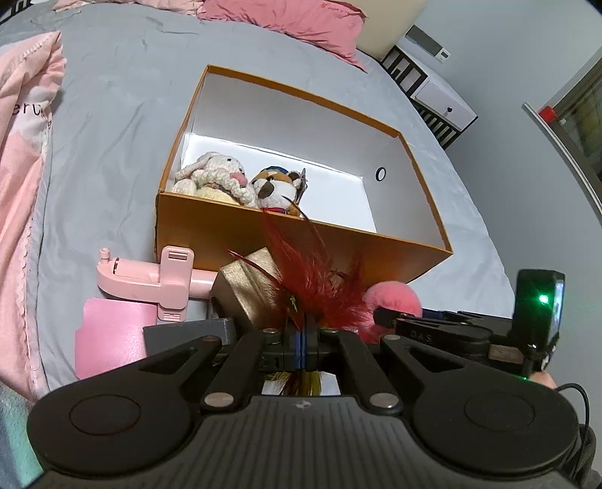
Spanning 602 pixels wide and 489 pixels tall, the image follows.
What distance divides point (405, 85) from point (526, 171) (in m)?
0.762

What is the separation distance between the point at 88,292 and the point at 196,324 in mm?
127

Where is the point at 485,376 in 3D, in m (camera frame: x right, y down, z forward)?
(0.052, 0.034, 0.061)

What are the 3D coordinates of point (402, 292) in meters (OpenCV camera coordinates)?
(0.109, 0.042, 0.292)

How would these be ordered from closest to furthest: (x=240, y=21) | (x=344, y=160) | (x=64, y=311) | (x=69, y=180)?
(x=64, y=311) → (x=69, y=180) → (x=344, y=160) → (x=240, y=21)

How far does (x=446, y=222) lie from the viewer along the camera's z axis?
1.901 feet

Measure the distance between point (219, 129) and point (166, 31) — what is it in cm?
49.4

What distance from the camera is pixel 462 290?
484 millimetres

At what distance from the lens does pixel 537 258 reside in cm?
101.8

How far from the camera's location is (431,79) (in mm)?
1010

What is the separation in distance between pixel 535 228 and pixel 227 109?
1.430m

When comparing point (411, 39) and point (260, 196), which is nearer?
point (260, 196)

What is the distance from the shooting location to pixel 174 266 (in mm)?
223

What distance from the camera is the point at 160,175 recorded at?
0.308 m

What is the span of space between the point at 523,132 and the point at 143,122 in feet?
5.358

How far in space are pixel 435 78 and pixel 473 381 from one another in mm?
1497

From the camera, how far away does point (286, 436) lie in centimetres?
4.9

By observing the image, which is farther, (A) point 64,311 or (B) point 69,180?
(B) point 69,180

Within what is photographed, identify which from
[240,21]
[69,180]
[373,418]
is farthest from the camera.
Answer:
[240,21]

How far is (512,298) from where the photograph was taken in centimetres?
60.4

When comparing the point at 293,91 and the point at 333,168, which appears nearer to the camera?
the point at 293,91

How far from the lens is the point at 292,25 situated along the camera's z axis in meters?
0.788

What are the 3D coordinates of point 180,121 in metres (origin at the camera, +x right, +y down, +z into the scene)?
(-0.188, -0.203, 0.365)
